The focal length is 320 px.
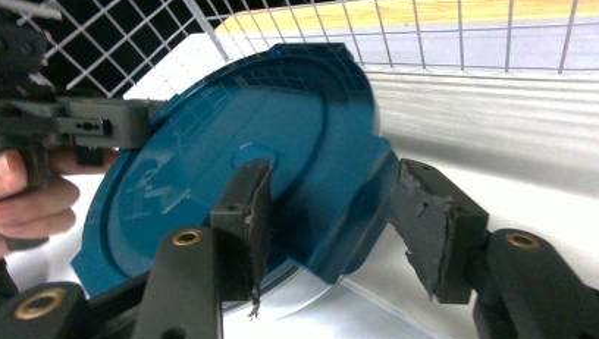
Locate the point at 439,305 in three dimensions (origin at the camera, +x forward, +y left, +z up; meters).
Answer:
(0.131, -0.058, -0.057)

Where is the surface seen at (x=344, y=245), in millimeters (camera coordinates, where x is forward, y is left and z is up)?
(90, -13, -22)

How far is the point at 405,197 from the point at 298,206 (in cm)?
3.1

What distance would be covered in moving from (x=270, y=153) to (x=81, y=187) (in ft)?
1.133

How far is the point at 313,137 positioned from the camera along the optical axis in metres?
0.115

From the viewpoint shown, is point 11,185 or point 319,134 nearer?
point 319,134

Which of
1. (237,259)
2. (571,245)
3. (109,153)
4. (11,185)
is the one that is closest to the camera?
(237,259)

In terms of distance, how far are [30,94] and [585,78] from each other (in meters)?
0.324

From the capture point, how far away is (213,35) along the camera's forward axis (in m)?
0.360

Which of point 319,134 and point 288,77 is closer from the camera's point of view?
point 319,134

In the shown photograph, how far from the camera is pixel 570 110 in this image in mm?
156

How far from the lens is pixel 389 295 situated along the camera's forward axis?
0.491 feet

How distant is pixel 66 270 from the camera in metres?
0.282

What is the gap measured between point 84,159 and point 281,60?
0.161 meters

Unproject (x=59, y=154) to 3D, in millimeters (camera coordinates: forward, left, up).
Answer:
(221, 166, 10)

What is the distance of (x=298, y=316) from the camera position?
16.8 centimetres

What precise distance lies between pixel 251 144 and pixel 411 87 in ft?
0.428

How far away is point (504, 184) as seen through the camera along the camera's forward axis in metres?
0.148

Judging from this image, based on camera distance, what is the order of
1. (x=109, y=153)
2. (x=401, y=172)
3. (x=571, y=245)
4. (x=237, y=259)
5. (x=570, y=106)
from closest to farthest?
(x=237, y=259) → (x=401, y=172) → (x=571, y=245) → (x=570, y=106) → (x=109, y=153)

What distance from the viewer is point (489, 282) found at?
0.063 meters

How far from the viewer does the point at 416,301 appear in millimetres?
139

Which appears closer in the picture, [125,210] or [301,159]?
[301,159]
